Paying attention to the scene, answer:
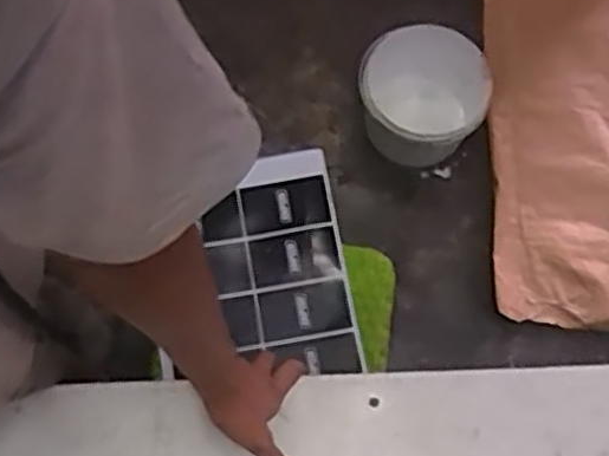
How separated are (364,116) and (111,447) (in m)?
0.943

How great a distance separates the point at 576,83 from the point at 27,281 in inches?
51.49

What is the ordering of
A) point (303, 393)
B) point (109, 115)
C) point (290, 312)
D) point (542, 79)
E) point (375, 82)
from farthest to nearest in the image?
point (542, 79), point (375, 82), point (290, 312), point (303, 393), point (109, 115)

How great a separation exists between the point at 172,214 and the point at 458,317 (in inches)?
45.04

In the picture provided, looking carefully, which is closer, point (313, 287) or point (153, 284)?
point (153, 284)

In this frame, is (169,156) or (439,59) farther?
(439,59)

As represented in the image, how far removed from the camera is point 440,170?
5.247 ft

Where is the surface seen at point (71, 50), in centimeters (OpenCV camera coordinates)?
(-8.6, -6.6, 30.1)

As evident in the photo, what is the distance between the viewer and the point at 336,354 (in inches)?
39.78

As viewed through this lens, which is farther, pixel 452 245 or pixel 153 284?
pixel 452 245

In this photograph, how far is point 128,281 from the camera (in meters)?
0.546

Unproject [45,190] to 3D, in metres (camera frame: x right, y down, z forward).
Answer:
(-0.117, -0.017, 0.369)

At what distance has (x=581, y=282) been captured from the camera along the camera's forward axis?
1529 millimetres

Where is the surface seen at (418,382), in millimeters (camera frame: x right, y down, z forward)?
(109, 148, 791)

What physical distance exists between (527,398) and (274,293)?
0.356 metres

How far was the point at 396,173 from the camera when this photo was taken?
5.169ft

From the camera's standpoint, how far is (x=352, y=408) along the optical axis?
787mm

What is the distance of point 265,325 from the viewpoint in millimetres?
1022

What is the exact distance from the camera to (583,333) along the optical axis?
1.485 metres

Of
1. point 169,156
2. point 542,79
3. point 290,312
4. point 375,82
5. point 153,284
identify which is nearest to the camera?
point 169,156

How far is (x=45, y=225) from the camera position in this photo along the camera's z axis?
0.389 meters

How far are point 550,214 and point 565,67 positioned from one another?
0.321 meters

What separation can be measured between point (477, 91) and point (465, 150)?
126 mm
